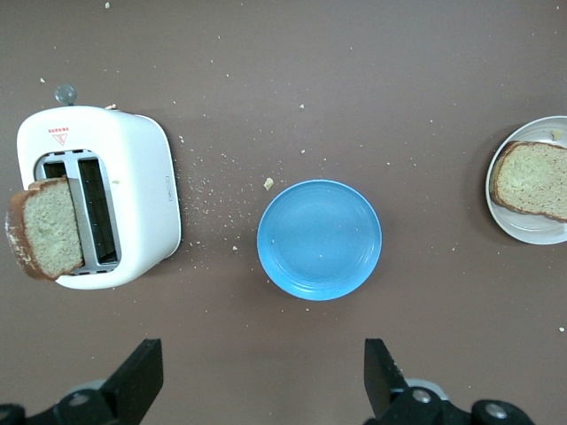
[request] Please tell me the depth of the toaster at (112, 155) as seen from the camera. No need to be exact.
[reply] 0.39 m
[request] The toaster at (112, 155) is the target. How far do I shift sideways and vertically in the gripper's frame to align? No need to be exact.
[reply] 0.19 m to the left, 0.11 m up
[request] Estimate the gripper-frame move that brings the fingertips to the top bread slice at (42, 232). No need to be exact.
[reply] 0.25 m to the left, 0.03 m up, 0.20 m forward
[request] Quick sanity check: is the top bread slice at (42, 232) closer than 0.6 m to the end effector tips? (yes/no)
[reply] Yes
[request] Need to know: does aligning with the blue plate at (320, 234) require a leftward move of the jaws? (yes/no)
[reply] No
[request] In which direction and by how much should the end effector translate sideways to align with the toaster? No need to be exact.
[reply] 0.19 m to the left
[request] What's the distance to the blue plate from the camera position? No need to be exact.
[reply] 0.56 m
